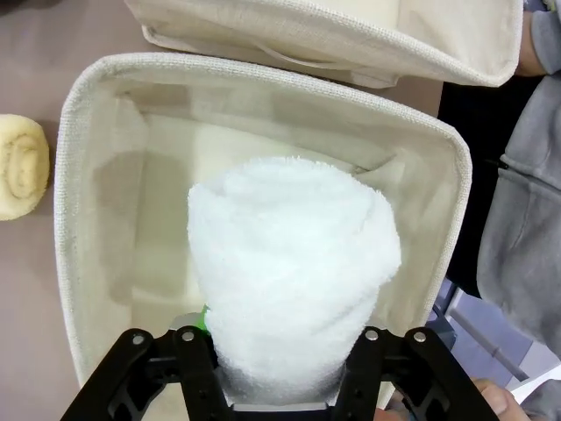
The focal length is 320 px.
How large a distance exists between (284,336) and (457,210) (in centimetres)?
14.4

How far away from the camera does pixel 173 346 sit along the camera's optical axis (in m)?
0.103

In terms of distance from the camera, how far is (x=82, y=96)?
11.4 cm

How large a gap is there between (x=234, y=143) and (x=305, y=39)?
0.125m

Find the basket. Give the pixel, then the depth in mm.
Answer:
[67,229], 128 mm

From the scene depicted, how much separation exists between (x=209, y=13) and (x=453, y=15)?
0.561ft

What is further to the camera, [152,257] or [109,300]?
[152,257]

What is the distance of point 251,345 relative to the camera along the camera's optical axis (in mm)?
93

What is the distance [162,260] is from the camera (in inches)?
10.25

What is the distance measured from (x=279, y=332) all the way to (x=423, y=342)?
54 mm

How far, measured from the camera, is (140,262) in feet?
0.838

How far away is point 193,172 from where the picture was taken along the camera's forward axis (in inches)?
9.70

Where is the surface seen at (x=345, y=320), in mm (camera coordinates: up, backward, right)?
(-32, -93, 20)

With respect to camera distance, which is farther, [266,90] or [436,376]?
[266,90]

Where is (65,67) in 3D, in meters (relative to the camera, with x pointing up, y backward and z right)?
(0.121, -0.194, -0.174)

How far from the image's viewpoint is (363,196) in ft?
0.314

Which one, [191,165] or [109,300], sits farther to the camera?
[191,165]

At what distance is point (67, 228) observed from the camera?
0.420 feet

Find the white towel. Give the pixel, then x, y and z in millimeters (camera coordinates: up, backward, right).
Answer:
(294,262), at (-12, -84, 4)
